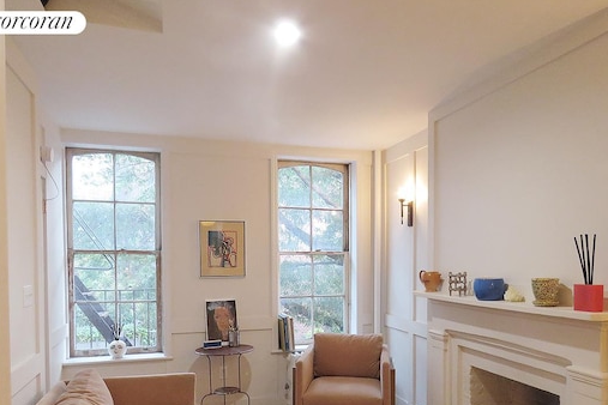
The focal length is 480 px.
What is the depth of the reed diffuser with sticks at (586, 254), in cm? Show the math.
Edges: (588, 234), (588, 312)
Real size ≈ 34.7 cm
Size in pixels = 312 - 234 = 78 px
Distance from the camera = focal length × real size / size in pixels = 480 × 34.7 / 78 = 213.5 cm
